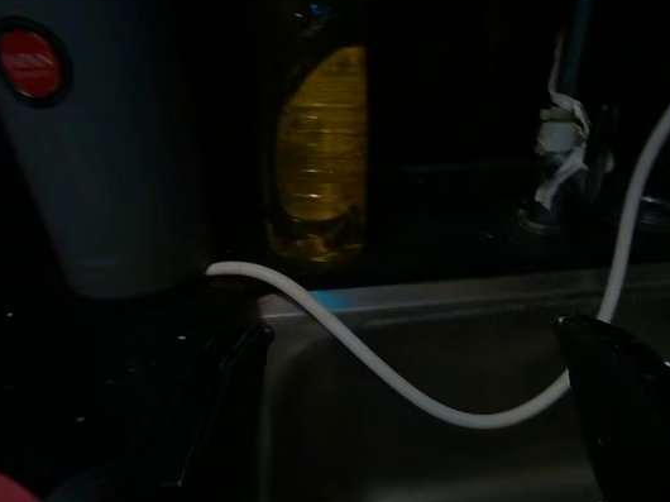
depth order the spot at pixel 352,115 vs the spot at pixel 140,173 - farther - The spot at pixel 352,115
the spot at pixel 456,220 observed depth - 476 millimeters
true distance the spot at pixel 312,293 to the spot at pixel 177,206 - 121 millimeters
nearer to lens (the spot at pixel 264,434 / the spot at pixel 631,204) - The spot at pixel 264,434
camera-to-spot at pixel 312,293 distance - 408 millimeters
